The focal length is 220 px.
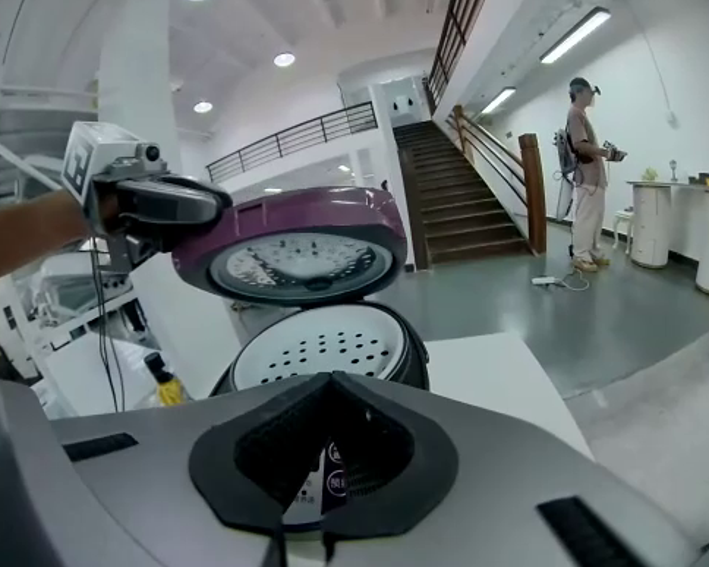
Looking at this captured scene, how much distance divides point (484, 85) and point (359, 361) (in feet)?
14.851

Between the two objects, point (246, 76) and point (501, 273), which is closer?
point (501, 273)

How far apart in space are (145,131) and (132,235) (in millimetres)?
797

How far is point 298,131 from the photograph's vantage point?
221.36 inches

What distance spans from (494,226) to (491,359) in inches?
103.20

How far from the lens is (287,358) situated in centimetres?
34.0

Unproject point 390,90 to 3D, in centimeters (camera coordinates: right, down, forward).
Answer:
(129.0, -613.7, 560.7)

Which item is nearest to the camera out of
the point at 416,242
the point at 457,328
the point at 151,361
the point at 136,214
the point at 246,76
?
the point at 136,214

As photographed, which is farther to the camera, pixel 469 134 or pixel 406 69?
pixel 406 69

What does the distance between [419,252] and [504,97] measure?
10.409ft

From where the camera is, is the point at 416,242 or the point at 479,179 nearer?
the point at 416,242

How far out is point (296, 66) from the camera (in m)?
4.771

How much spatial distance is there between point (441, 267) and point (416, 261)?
284 mm

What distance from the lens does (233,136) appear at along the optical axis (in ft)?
18.368

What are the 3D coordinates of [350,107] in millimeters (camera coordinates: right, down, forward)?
(-10, -4925, 5151)

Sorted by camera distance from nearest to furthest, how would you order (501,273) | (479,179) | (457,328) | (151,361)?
(151,361)
(457,328)
(501,273)
(479,179)

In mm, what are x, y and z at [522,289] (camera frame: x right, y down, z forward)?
(1357, 66, 1590)

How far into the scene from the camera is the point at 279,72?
15.765 ft

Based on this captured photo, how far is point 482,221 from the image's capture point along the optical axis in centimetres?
260.3

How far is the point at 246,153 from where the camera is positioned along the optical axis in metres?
5.825

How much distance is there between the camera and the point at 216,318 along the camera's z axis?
83.1cm

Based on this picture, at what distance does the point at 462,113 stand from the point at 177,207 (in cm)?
475.5

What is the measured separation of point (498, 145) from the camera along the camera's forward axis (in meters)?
2.302
